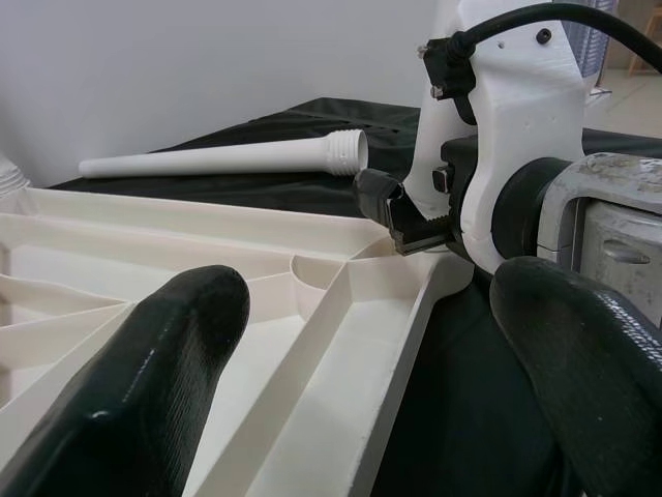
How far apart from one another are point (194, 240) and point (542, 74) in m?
0.25

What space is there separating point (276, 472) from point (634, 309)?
0.493ft

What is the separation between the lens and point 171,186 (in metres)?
0.49

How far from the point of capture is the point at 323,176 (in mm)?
458

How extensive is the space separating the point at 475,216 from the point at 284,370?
0.345ft

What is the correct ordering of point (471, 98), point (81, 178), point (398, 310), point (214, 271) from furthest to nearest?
point (81, 178) → point (398, 310) → point (471, 98) → point (214, 271)

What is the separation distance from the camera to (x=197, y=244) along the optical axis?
1.020 ft

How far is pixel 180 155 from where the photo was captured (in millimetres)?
479

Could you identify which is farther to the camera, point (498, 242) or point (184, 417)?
point (498, 242)

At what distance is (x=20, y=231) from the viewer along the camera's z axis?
1.279 feet

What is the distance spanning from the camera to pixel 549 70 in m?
0.16

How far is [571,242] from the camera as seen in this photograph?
0.14 metres

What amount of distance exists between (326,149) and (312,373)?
269 mm

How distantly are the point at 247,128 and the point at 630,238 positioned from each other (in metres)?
0.62

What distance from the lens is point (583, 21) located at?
0.15m

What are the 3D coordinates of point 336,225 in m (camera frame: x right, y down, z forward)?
(0.001, -0.016, 0.281)

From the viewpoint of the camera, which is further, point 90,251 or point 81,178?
point 81,178

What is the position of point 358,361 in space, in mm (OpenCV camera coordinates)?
(12, 57, 214)

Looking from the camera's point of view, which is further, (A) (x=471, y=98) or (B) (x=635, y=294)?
(A) (x=471, y=98)

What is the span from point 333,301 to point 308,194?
226 millimetres

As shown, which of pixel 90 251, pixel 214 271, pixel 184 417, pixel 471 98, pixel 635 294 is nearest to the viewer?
pixel 184 417

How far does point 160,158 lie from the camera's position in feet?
1.60

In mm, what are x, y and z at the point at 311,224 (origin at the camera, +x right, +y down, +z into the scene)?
(-16, -18, 288)
